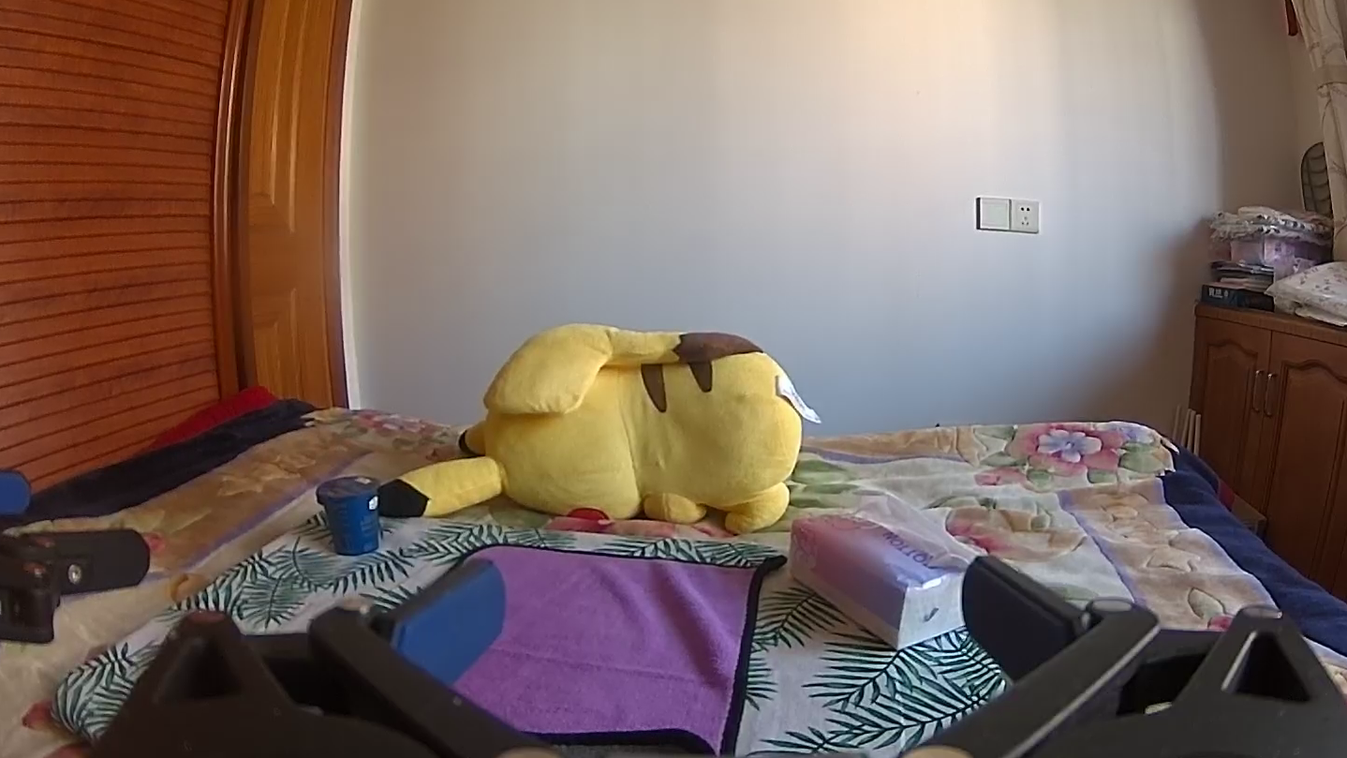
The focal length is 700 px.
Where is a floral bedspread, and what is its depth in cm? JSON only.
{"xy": [1069, 503], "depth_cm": 76.9}
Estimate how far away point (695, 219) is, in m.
1.667
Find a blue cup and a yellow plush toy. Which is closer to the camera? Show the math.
Blue cup: pixel (350, 498), depth ≈ 56.0 cm
Yellow plush toy: pixel (673, 426), depth ≈ 74.3 cm
Comparison: 56.0 < 74.3
Closer: blue cup
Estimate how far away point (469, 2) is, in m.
1.607
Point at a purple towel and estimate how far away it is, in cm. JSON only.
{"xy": [605, 643], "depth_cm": 45.8}
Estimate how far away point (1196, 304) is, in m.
1.519
